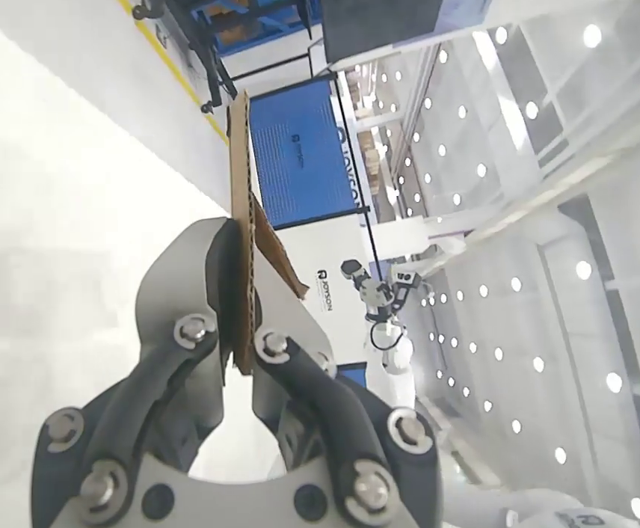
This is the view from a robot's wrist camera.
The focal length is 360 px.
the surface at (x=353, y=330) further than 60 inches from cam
yes
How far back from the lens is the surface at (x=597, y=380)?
approx. 492.5 centimeters
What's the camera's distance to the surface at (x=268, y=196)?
approx. 382.7 centimeters
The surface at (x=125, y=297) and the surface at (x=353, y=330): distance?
approx. 332.7 centimeters
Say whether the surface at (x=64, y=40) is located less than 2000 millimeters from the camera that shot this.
yes
